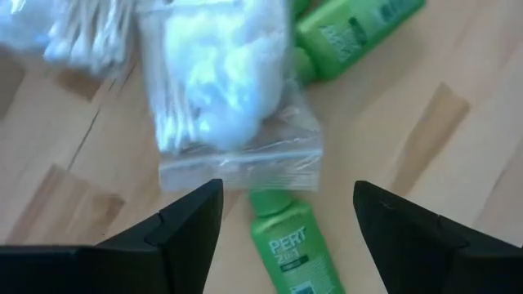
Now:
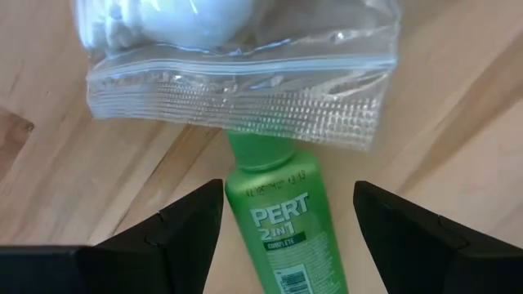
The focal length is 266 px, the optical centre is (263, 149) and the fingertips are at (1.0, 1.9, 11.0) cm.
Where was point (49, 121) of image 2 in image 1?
[134, 197]
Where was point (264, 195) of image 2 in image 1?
[275, 230]
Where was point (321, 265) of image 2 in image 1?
[323, 280]
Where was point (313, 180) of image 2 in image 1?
[307, 217]
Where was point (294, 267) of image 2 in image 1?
[304, 283]
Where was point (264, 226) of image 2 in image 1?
[278, 253]
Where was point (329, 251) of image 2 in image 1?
[327, 269]
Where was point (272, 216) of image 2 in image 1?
[283, 245]
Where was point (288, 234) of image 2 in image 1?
[296, 257]
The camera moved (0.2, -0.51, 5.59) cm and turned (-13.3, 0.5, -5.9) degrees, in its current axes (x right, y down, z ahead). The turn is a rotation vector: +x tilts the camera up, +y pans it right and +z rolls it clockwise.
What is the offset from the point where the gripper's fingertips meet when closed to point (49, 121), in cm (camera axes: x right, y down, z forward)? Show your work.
Match in image 1: (134, 197)
Lens distortion: small
Corrected for the turn = (134, 197) rotated by (13.3, -0.5, 5.9) degrees = (131, 121)
Disparity in x = 131 − 49 = 82 px
Pixels from centre = 131 − 263 = -132 px
Depth = (focal length × move right − pixels from centre × move ahead) ÷ disparity = (266 × 0.2 − (-132) × 5.59) ÷ 82 = (53.2 − (-737.88)) ÷ 82 = 791.08 ÷ 82 = 9.6 cm
Right of the camera = (x − centre x) × depth ÷ focal length = (49 − 263) × 9.6 ÷ 266 = -7.7 cm
Down from the camera = (y − centre y) × depth ÷ focal length = (121 − 149) × 9.6 ÷ 266 = -1.0 cm
From the fingertips = (right, down, depth) − fingertips = (-7.7, -1.0, 9.6) − (1.0, 1.9, 11.0) = (-8.7, -2.9, -1.4) cm
Between the fingers? no
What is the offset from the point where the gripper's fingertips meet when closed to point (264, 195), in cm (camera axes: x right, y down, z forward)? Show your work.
Match in image 1: (275, 230)
Lens distortion: small
Corrected for the turn = (275, 230) rotated by (13.3, -0.5, 5.9) degrees = (267, 167)
Disparity in y = 167 − 195 = -28 px
Pixels from centre = 167 − 149 = 18 px
Depth = (focal length × move down − pixels from centre × move ahead) ÷ disparity = (266 × (-0.51) − 18 × 5.59) ÷ (-28) = (-135.66 − 100.62) ÷ (-28) = -236.28 ÷ (-28) = 8.4 cm
Right of the camera = (x − centre x) × depth ÷ focal length = (264 − 263) × 8.4 ÷ 266 = 0.0 cm
Down from the camera = (y − centre y) × depth ÷ focal length = (195 − 149) × 8.4 ÷ 266 = 1.5 cm
From the fingertips = (right, down, depth) − fingertips = (0.0, 1.5, 8.4) − (1.0, 1.9, 11.0) = (-1.0, -0.4, -2.6) cm
Between the fingers? maybe
